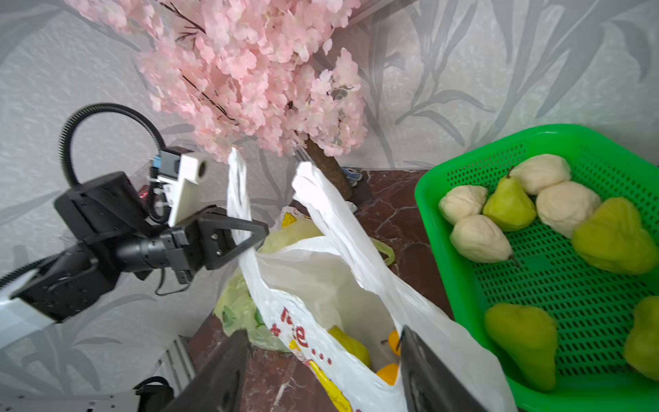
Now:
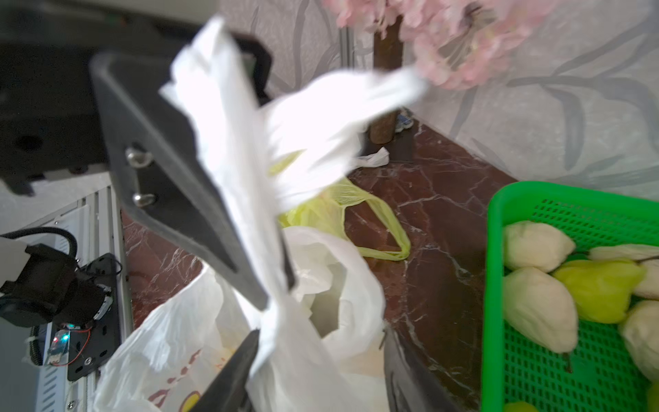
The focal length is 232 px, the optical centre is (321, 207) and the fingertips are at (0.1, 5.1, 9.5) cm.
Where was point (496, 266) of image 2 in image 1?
[430, 229]
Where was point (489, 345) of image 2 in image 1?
[442, 276]
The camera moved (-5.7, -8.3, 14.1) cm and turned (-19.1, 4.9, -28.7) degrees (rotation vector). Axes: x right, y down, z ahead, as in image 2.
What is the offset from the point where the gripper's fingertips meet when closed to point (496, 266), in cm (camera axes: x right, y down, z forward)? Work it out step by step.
Match in image 1: (430, 229)
Lens distortion: small
With the camera's turn undone = (430, 229) rotated by (19.1, -4.9, 28.7) degrees = (402, 198)
Disparity in x = 402 - 496 = -94 px
Pixels from centre = 402 - 321 = 81 px
Depth = (focal length * move right - pixels from centre * move ahead) / disparity = (232 * (-5.7) - 81 * 14.1) / (-94) = (-1322.4 - 1142.1) / (-94) = -2464.5 / (-94) = 26.2 cm
Right of the camera ≈ 19.8 cm
Down from the camera ≈ 6.3 cm
From the fingertips = (right, down, depth) - fingertips = (19.8, 6.3, 26.2) - (0.1, 5.1, 9.5) = (19.7, 1.2, 16.7) cm
Is that point where the fingertips would close? no
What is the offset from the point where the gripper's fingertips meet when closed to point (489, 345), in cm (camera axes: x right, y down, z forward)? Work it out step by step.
Match in image 1: (442, 276)
Lens distortion: small
With the camera's turn undone = (442, 276) rotated by (19.1, -4.9, 28.7) degrees = (386, 238)
Disparity in y = 238 - 345 = -107 px
Pixels from centre = 238 - 207 = 31 px
Depth = (focal length * move down - pixels from centre * move ahead) / disparity = (232 * (-8.3) - 31 * 14.1) / (-107) = (-1925.6 - 437.1) / (-107) = -2362.7 / (-107) = 22.1 cm
Right of the camera ≈ 16.1 cm
Down from the camera ≈ 12.3 cm
From the fingertips = (right, down, depth) - fingertips = (16.1, 12.3, 22.1) - (0.1, 5.1, 9.5) = (16.0, 7.2, 12.6) cm
Is that point where the fingertips would close? no
